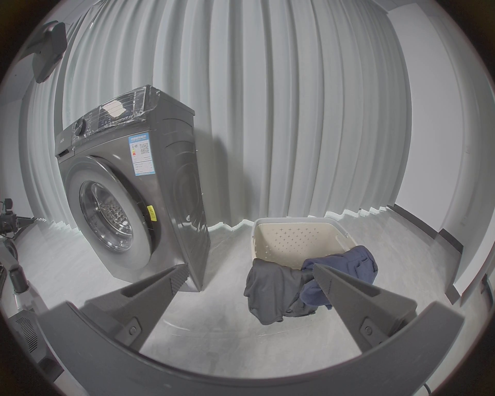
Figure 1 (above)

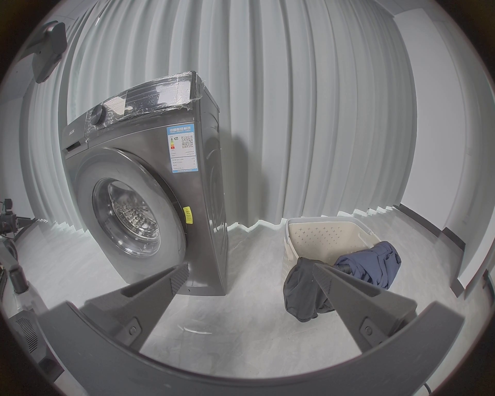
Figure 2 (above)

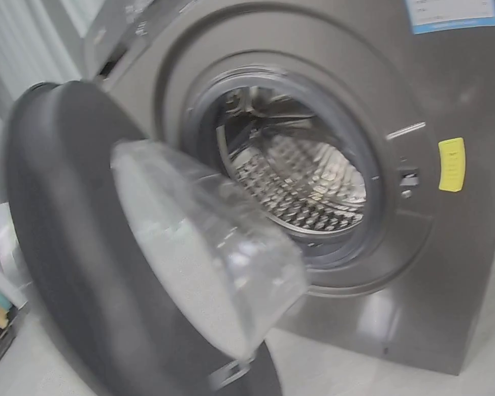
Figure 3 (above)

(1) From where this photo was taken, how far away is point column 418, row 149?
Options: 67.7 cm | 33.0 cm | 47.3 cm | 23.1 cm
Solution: 23.1 cm
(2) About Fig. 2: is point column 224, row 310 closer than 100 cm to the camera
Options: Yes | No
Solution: Yes
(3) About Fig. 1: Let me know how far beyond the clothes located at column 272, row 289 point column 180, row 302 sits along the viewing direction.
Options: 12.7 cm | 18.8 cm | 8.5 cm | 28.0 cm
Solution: 18.8 cm
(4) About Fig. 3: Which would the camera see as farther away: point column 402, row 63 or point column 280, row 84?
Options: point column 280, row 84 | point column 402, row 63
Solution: point column 280, row 84
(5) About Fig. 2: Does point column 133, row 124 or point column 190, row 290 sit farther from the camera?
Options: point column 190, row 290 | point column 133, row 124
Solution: point column 190, row 290
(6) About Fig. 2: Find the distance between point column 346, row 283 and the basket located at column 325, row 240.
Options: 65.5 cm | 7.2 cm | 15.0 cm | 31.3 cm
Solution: 65.5 cm
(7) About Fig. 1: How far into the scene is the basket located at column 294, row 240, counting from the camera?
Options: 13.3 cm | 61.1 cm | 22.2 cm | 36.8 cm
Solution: 61.1 cm
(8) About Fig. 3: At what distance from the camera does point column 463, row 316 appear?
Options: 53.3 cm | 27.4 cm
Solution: 27.4 cm
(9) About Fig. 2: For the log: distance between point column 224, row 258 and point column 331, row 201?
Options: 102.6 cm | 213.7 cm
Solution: 102.6 cm
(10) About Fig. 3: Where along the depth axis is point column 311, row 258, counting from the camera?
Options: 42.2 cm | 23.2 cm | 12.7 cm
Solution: 42.2 cm
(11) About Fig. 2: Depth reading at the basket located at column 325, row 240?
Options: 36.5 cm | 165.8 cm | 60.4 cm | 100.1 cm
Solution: 60.4 cm
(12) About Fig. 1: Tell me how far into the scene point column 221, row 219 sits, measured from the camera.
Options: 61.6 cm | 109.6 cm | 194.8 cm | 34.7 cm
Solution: 109.6 cm
